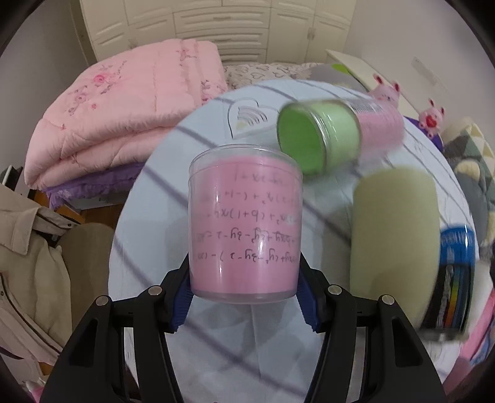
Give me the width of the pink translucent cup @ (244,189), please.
About 5 cm
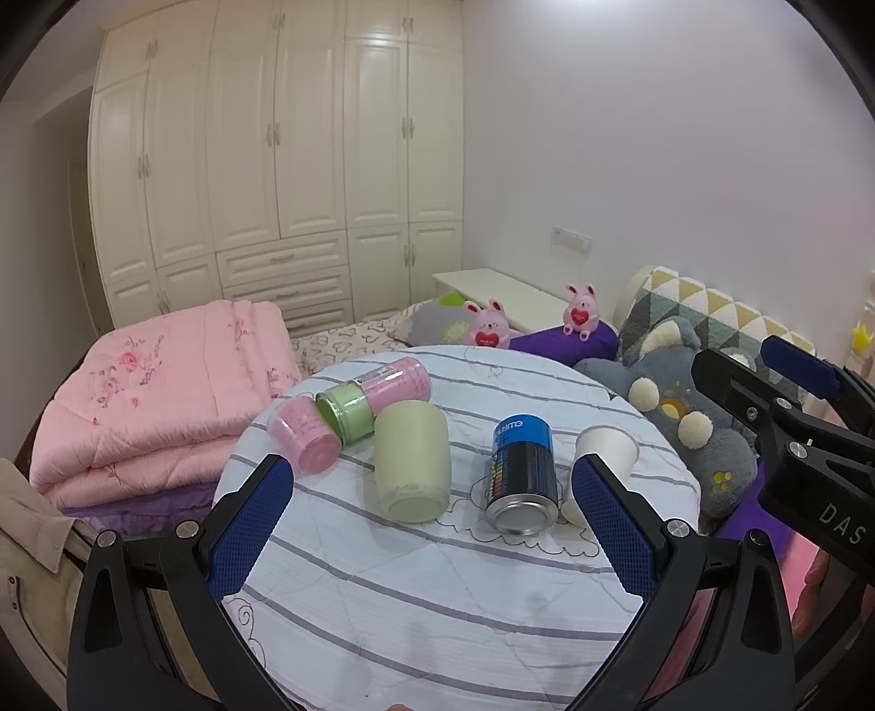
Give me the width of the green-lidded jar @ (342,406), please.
About 5 cm
